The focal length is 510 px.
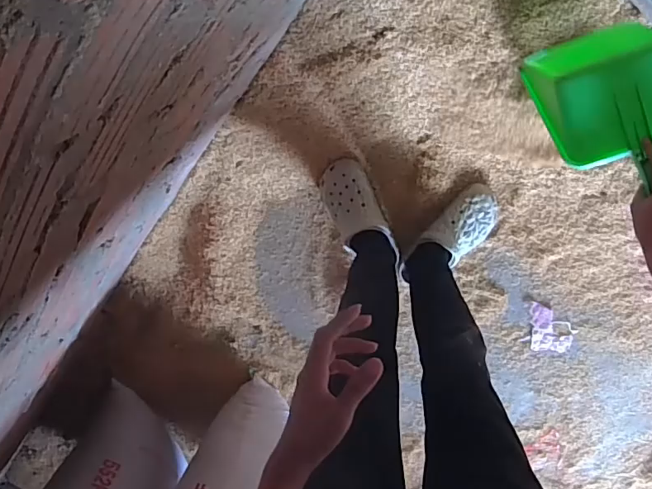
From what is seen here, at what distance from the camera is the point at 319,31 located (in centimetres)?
80.7

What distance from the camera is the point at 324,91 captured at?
943 mm

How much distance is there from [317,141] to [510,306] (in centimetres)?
66.0

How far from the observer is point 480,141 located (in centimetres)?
101.8

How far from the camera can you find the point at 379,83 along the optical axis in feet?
2.977

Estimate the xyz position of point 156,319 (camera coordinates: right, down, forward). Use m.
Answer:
(-0.500, 0.233, 1.446)

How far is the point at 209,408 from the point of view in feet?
5.059

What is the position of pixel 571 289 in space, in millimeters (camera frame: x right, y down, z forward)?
(639, 136, 1222)

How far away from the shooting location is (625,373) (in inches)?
52.40

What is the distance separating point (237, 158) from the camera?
1.123 m

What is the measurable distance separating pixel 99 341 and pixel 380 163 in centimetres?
107.6

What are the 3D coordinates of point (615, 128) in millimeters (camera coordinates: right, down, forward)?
(396, -145, 598)

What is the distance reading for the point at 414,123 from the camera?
1.015 m

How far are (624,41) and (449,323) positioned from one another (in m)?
0.552

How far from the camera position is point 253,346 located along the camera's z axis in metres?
1.412
